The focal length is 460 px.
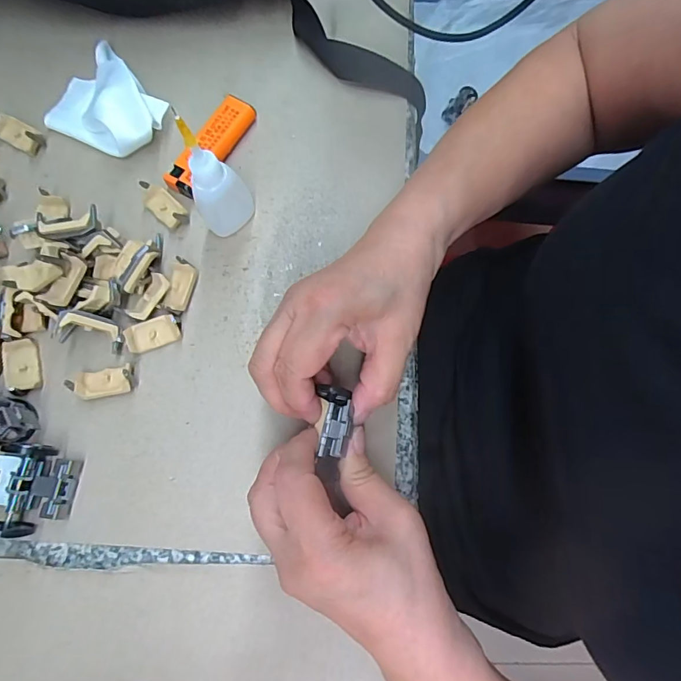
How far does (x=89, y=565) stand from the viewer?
0.26 meters

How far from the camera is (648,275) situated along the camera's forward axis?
177 millimetres

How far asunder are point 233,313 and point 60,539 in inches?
6.44

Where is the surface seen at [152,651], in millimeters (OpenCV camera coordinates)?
(-102, 170, 255)

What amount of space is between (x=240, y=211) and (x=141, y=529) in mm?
203

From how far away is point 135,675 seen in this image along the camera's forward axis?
252mm

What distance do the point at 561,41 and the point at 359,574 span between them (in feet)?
1.09

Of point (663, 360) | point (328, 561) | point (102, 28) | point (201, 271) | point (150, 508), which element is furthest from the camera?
point (102, 28)

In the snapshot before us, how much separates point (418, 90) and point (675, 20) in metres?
0.18

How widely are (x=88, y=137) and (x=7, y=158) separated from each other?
0.06 m

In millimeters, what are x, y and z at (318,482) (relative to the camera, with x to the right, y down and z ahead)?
(-10, 64, 208)

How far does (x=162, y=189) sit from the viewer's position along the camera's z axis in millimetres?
311

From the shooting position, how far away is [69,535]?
0.883ft

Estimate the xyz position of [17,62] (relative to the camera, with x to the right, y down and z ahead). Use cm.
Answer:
(-24.4, -21.1, 34.8)

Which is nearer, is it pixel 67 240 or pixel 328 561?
pixel 328 561

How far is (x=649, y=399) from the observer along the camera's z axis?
168mm

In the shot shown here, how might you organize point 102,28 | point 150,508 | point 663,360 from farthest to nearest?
point 102,28, point 150,508, point 663,360

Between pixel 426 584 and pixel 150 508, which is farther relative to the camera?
pixel 150 508

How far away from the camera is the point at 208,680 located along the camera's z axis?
25.2 centimetres

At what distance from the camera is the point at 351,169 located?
326 mm

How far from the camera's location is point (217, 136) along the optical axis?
12.53 inches

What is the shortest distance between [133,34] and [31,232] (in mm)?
182

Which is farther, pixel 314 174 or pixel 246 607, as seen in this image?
pixel 314 174
